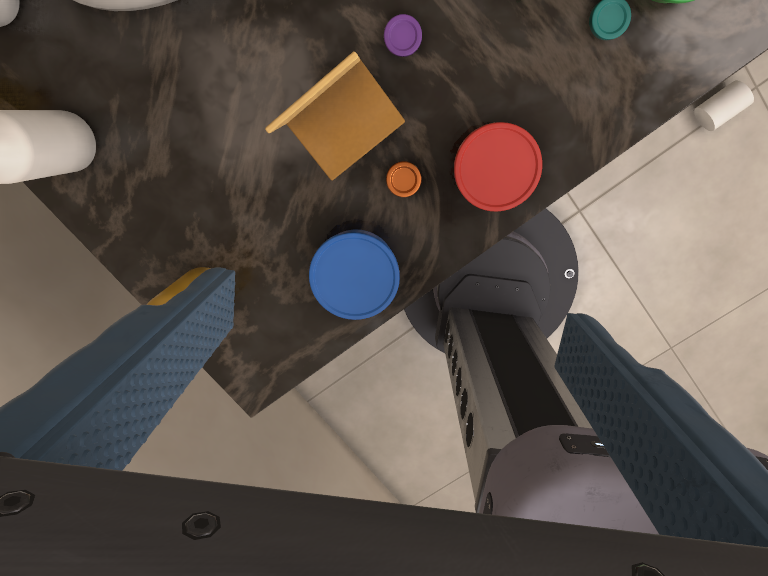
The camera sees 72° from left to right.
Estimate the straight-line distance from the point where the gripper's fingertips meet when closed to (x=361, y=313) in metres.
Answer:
0.41

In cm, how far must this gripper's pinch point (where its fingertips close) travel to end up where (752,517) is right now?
12.9

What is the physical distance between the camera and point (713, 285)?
1.45m

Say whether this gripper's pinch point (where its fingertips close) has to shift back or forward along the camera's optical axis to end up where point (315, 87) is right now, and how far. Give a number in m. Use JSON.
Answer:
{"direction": "forward", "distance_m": 0.233}

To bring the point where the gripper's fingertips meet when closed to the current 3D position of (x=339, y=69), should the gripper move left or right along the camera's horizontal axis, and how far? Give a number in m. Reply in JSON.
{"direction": "left", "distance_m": 0.042}

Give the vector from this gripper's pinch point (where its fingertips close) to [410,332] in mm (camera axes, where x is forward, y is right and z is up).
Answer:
(1311, 71, -116)

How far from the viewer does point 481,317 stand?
4.207 feet

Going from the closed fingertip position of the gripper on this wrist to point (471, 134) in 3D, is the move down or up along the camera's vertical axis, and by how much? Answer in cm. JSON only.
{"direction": "up", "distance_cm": 17.5}

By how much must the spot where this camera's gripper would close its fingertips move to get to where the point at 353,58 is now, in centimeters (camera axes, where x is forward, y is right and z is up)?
(22.6, -3.1, 20.1)

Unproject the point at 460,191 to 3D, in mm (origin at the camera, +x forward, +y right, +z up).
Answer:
(580, 84, 106)

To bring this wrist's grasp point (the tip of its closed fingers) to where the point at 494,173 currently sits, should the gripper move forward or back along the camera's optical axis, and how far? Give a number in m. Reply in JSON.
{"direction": "forward", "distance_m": 0.366}

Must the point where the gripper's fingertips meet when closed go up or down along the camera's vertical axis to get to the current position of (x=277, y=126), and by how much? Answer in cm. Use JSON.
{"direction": "up", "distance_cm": 15.1}

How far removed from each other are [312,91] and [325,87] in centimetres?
3.4

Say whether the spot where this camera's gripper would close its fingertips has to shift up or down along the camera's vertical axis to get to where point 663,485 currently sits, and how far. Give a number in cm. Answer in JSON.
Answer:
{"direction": "down", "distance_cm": 3.6}

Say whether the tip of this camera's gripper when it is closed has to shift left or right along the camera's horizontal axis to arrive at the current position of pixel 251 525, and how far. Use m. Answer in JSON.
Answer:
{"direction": "left", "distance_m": 0.023}

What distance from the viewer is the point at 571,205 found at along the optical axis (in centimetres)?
139.4

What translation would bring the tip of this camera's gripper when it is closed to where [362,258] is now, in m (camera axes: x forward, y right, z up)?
(0.392, -0.030, 0.046)

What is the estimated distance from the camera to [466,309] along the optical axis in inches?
52.16

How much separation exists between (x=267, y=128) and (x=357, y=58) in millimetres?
96
